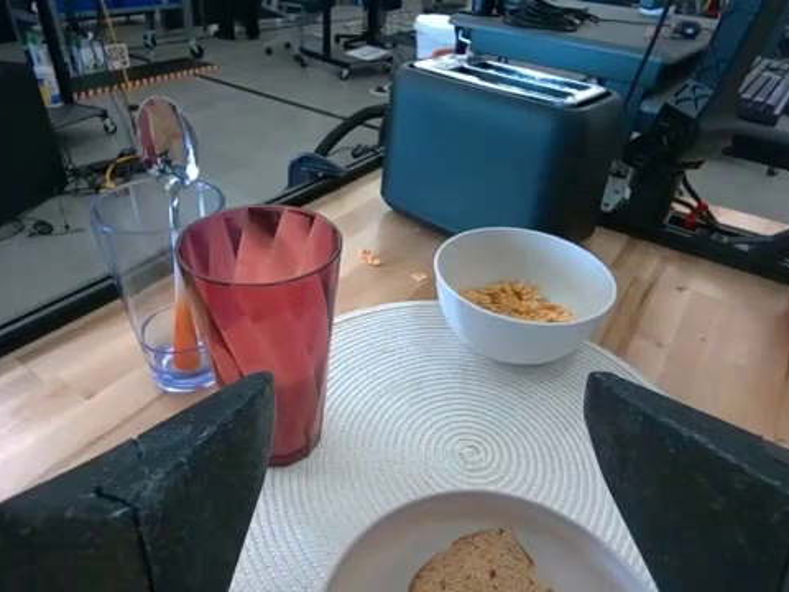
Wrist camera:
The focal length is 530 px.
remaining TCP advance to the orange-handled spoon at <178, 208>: 26.7cm
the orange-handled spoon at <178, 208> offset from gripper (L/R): left 15.3cm
